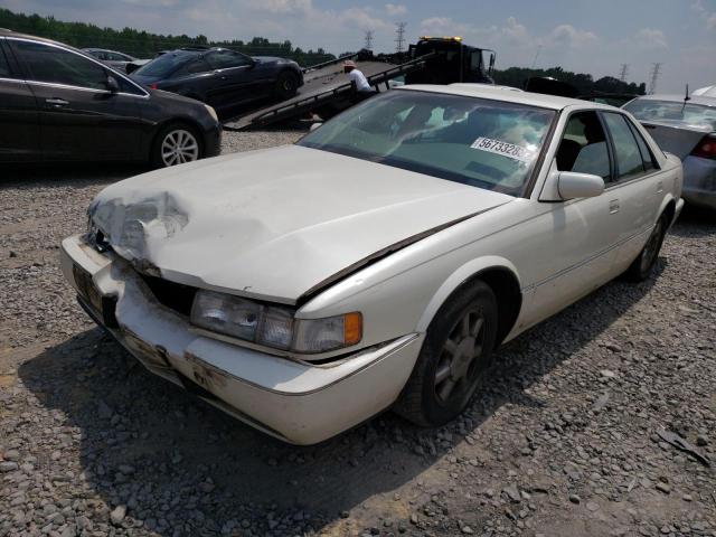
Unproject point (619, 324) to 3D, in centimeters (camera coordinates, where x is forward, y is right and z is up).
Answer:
(388, 181, -39)

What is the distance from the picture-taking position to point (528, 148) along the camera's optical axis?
2.95 m

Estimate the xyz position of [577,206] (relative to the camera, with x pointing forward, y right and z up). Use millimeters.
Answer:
(3045, 1197, 338)

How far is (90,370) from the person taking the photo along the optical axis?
2.75 m

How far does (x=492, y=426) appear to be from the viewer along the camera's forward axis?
2.63 meters

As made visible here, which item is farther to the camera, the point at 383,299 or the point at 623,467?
the point at 623,467

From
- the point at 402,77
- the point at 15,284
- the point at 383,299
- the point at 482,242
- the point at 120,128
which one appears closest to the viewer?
the point at 383,299

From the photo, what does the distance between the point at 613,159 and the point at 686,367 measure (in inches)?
53.4

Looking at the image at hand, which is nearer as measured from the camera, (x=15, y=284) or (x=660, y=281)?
(x=15, y=284)

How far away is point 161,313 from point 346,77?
35.7ft

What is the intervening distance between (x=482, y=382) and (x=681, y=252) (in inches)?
157

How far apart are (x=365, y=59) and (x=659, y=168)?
37.9ft

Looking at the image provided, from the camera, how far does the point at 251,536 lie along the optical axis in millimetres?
1913

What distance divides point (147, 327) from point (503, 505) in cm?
154

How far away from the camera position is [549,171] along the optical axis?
9.38 ft

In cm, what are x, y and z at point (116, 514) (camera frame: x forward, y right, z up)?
(194, -84, -85)

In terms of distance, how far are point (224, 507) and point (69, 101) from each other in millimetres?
5412

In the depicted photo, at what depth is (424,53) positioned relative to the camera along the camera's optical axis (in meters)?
14.0

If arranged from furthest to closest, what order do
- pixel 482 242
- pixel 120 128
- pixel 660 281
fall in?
pixel 120 128 → pixel 660 281 → pixel 482 242

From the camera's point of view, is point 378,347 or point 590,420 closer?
point 378,347

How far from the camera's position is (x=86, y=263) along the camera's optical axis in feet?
8.14

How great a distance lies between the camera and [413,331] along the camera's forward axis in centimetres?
212

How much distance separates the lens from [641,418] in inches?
111
